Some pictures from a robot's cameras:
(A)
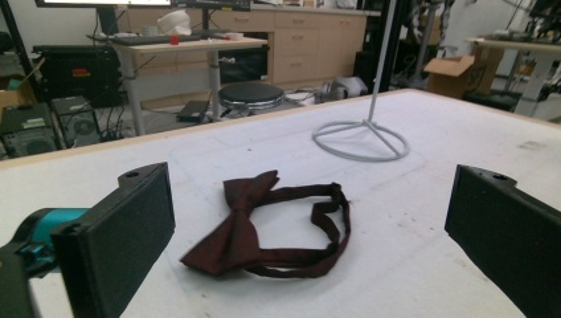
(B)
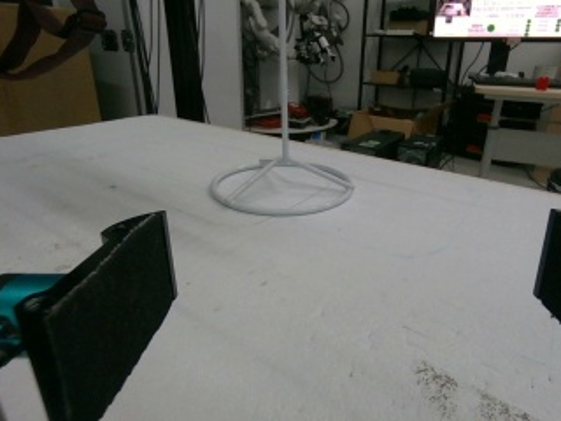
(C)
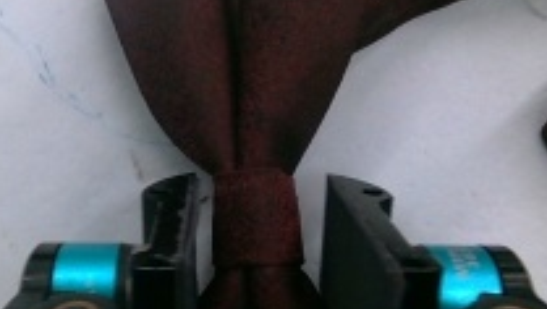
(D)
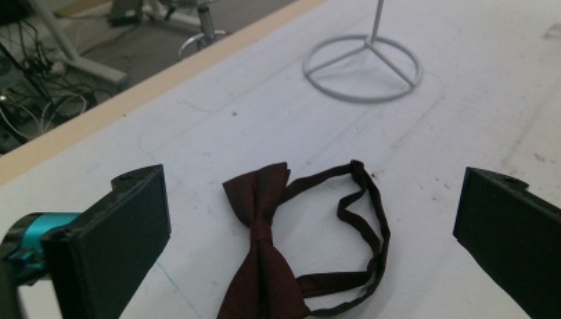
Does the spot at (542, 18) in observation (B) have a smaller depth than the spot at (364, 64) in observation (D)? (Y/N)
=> N
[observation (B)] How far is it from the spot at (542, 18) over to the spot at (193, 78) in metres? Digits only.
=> 1.32
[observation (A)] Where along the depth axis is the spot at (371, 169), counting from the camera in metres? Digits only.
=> 0.35
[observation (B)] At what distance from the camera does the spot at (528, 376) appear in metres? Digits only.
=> 0.16
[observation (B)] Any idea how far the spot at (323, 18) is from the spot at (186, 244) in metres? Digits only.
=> 2.94
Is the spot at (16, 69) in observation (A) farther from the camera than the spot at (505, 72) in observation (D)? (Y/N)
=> Y
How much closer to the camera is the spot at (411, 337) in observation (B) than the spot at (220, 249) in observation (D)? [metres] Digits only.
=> 0.04
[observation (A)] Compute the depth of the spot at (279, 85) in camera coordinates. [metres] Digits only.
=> 3.07
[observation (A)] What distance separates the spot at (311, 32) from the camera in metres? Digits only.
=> 3.02
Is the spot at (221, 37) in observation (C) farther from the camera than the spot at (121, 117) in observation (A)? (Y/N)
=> N
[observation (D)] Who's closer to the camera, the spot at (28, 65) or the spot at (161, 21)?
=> spot at (28, 65)
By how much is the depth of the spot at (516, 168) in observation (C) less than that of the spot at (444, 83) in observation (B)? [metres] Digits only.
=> 2.51
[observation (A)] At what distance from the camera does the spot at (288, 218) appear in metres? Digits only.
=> 0.26
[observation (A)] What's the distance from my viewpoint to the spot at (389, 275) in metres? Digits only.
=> 0.21
